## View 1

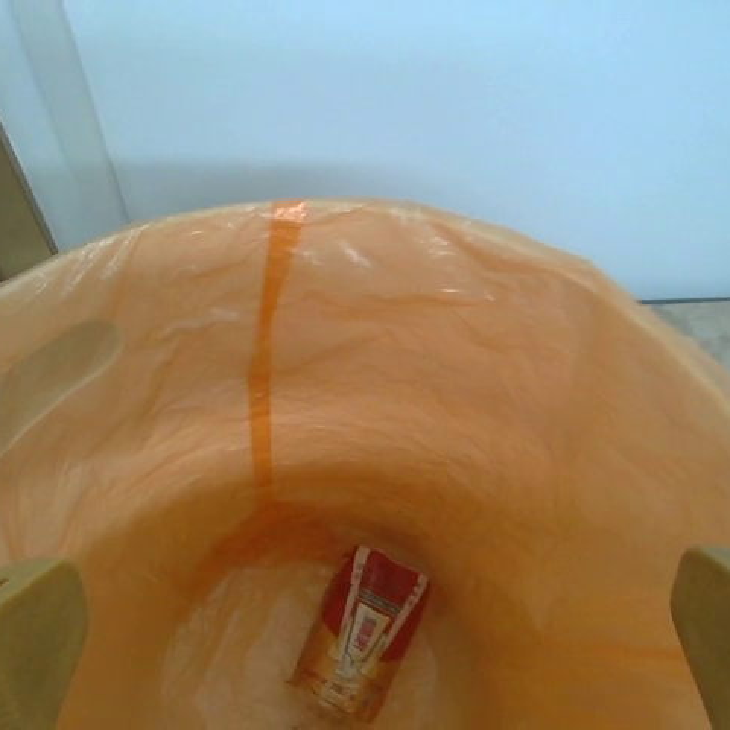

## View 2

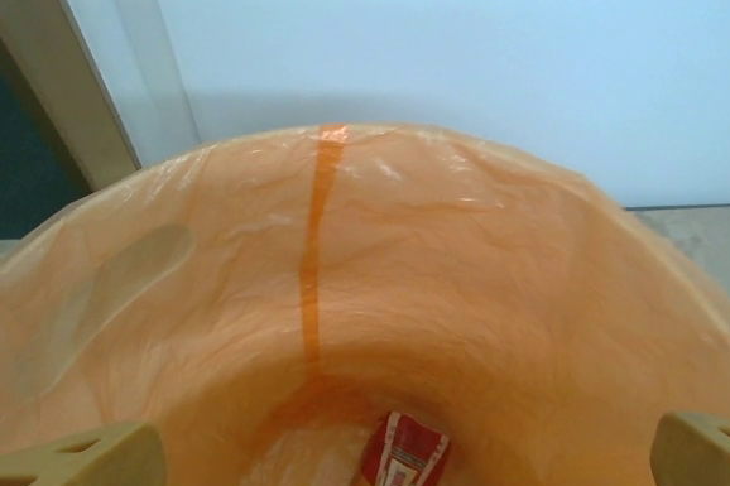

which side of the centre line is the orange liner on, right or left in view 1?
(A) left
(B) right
B
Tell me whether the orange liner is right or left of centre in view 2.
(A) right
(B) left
A
